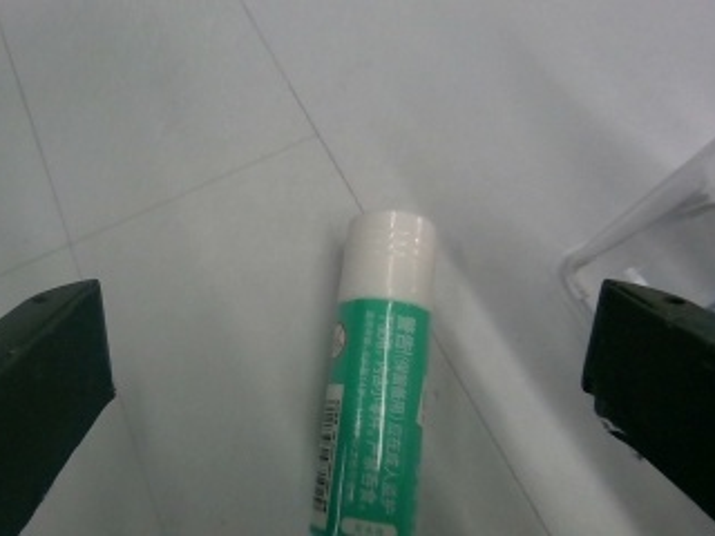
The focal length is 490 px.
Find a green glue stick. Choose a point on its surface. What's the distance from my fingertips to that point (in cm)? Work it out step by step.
Where the fingertips would meet: at (339, 295), depth: about 11.2 cm
Green glue stick: at (378, 378), depth: about 11.5 cm
Ahead = object depth - fingertip depth = 11.5 - 11.2 = 0.3 cm
Right of the fingertips: about 1.0 cm
Down from the fingertips: about 2.0 cm
Total distance = sqrt(ahead^2 + right^2 + down^2) = sqrt(0.3^2 + 1.0^2 + 2.0^2) = 2.3 cm
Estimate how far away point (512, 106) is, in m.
0.167
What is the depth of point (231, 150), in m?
0.168
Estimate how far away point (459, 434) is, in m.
0.133
